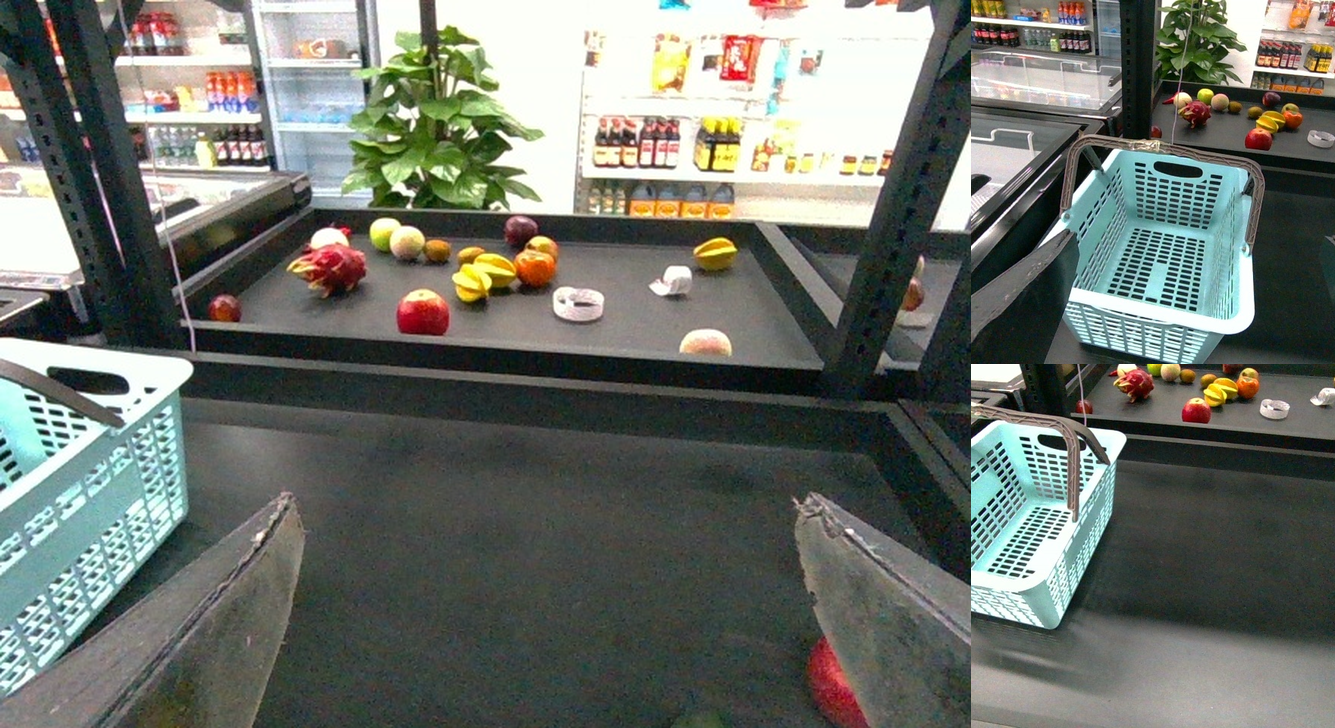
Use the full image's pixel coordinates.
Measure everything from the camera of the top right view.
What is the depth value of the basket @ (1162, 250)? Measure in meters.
The camera is 0.67 meters from the basket @ (1162, 250).
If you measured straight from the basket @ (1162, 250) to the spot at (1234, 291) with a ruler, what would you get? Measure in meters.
About 0.30 meters, straight-line.
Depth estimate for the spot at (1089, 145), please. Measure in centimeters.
Depth: 45 centimeters.
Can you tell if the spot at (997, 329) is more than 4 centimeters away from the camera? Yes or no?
Yes
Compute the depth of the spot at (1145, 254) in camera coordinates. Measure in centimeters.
Depth: 66 centimeters.
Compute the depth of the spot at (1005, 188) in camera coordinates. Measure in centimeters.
Estimated at 62 centimeters.
